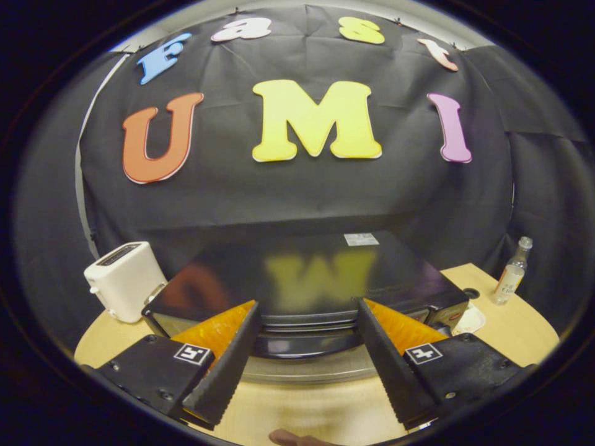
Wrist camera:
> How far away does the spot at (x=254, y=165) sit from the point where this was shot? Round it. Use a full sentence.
The camera depth at the spot at (x=254, y=165) is 49 centimetres.
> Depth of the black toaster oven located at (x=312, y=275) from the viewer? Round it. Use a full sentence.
Looking through the camera, the black toaster oven located at (x=312, y=275) is about 21 centimetres away.
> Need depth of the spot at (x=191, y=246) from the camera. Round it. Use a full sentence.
Relative to the camera, the spot at (x=191, y=246) sits at a depth of 53 centimetres.
